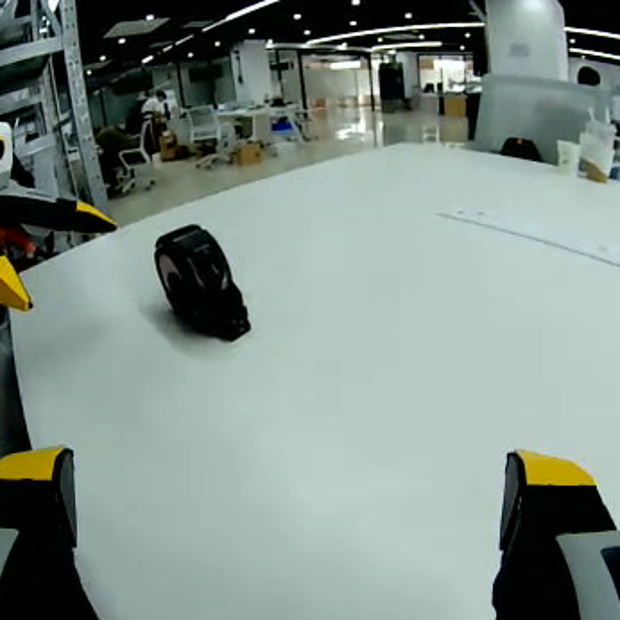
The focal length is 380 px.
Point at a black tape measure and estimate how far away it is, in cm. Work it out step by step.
Position in the image: (203, 294)
Opposite edges: (175, 230), (223, 338)
Span in the image = √((223 - 175)² + (338 - 230)²) = 118 px
Real span ≈ 10.4 cm
Depth = focal length × real span / span in the image = 380 × 10.4 / 118 = 33.5 cm
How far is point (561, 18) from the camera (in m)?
3.22
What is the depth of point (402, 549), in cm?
14.1
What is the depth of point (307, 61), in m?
4.79
